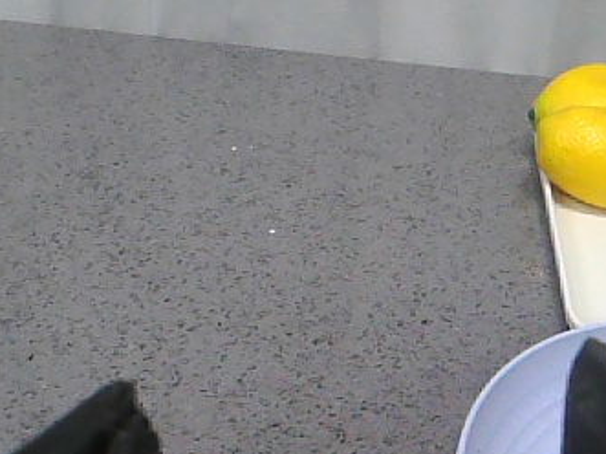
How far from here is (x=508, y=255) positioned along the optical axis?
49.3cm

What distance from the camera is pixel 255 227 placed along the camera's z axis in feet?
1.673

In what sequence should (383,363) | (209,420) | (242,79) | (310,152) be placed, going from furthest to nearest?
(242,79) → (310,152) → (383,363) → (209,420)

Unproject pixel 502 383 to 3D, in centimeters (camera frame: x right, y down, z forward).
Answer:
(8.1, 6.4, 35.9)

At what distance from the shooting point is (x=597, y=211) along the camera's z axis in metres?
0.531

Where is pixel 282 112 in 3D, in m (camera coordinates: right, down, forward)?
(-0.014, -0.081, 0.642)

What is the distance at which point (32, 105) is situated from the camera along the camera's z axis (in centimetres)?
63.4

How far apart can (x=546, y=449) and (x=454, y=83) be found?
1.298ft

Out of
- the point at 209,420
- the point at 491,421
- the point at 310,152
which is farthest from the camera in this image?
the point at 310,152

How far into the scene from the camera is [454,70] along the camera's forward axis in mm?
722

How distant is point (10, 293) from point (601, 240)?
318mm

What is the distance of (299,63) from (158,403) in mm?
398

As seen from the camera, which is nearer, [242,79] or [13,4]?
[242,79]

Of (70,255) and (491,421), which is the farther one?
(70,255)

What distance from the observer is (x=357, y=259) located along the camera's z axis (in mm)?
486

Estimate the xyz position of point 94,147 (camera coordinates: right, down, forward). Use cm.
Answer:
(-13.1, -5.0, 58.6)

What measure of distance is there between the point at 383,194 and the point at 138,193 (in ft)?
0.478

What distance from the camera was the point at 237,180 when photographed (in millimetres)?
556

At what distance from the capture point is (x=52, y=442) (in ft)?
0.307

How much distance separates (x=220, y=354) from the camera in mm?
416

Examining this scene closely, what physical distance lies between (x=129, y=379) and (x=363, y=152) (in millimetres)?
254

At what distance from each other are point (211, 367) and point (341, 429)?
69 millimetres
